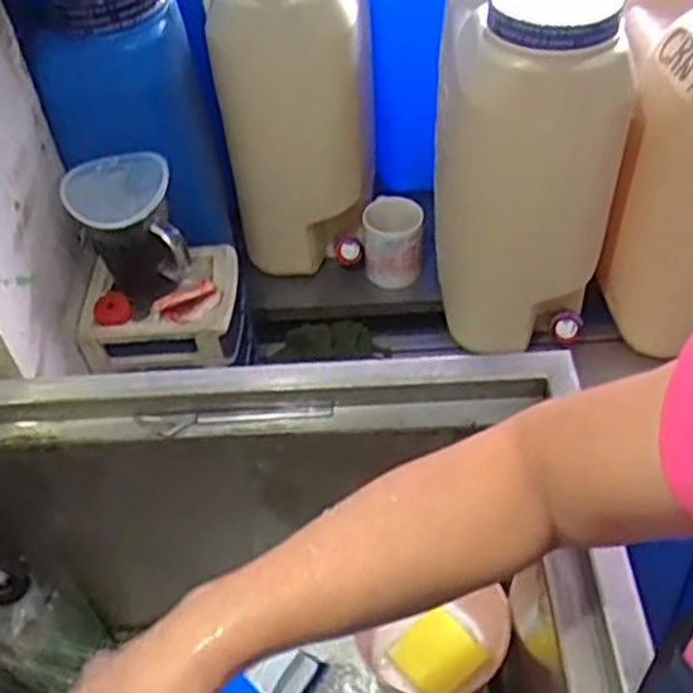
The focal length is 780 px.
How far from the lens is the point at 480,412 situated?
66.6 centimetres

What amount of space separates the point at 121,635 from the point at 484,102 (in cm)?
74.9

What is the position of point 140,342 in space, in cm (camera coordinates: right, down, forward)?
(-22.8, -0.4, 87.1)

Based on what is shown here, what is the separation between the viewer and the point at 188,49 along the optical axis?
0.903 m

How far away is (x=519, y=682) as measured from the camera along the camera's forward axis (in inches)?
34.42

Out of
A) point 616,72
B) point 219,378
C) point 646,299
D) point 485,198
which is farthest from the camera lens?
point 485,198

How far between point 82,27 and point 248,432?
44.2cm

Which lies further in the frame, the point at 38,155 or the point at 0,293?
the point at 38,155

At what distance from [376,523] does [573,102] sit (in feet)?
1.972

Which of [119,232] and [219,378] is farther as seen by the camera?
[119,232]

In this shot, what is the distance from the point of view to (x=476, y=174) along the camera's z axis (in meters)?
1.014

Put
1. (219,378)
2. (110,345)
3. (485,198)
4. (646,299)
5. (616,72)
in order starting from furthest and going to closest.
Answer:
(485,198) → (646,299) → (110,345) → (616,72) → (219,378)

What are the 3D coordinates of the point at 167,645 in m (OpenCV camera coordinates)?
(-0.086, 0.144, 0.378)

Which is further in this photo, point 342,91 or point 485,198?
point 485,198

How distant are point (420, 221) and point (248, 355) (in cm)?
33.1

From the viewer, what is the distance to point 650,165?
2.724ft

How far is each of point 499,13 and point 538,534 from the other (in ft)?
1.697

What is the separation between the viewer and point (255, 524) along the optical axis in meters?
1.050

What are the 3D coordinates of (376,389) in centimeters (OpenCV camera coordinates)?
(2.5, 3.6, 65.5)

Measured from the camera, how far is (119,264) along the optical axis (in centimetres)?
83.8

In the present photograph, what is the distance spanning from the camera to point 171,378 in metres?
0.670

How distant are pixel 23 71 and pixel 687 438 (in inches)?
27.54

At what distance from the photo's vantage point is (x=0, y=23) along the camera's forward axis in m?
0.712
